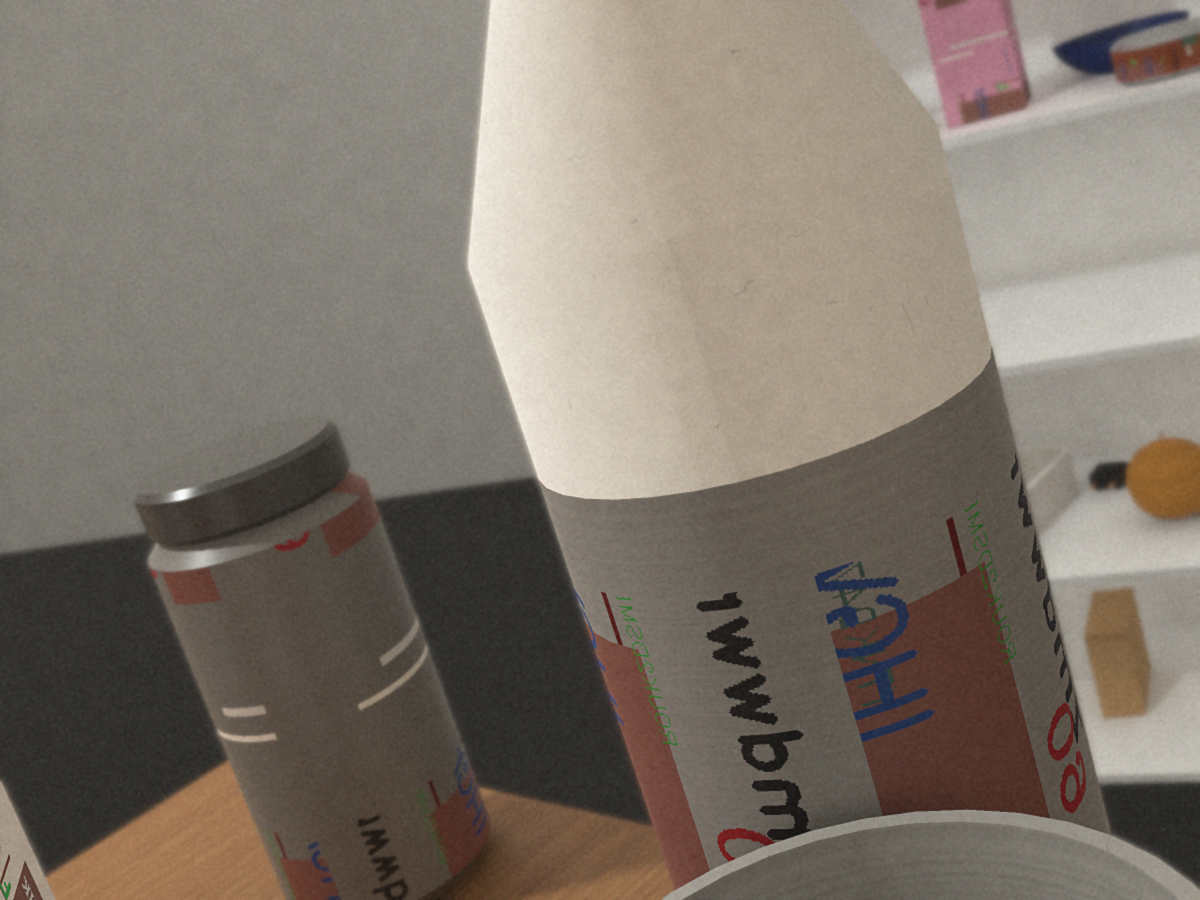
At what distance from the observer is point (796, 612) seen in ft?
0.749

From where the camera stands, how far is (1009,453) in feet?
0.803

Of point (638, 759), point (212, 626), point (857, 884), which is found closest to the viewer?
point (857, 884)

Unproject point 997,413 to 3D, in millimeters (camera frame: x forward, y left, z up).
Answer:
(242, -61, 6)

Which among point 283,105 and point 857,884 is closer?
point 857,884

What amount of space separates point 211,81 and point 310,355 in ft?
1.860

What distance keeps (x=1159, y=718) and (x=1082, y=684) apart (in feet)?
0.386

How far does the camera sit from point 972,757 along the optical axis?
0.238 meters

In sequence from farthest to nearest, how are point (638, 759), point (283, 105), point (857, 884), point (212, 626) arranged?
point (283, 105)
point (212, 626)
point (638, 759)
point (857, 884)

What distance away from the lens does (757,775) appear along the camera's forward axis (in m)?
0.239

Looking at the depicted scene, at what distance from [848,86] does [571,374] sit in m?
0.056

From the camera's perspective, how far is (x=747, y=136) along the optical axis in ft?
0.703

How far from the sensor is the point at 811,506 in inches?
8.81

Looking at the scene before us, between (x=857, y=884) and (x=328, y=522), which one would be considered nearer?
(x=857, y=884)

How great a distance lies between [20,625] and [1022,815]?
10.597ft

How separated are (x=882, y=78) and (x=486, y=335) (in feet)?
9.181

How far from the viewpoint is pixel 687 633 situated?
0.772 feet

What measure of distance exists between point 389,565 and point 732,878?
0.720 feet

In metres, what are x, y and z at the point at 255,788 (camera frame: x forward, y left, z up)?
(0.430, 0.094, -0.092)

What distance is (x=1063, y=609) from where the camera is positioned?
1775 mm

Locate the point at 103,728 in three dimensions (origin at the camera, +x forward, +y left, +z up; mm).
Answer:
(2472, 775, -435)

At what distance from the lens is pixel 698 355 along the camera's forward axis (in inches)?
8.59

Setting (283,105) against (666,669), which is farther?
(283,105)
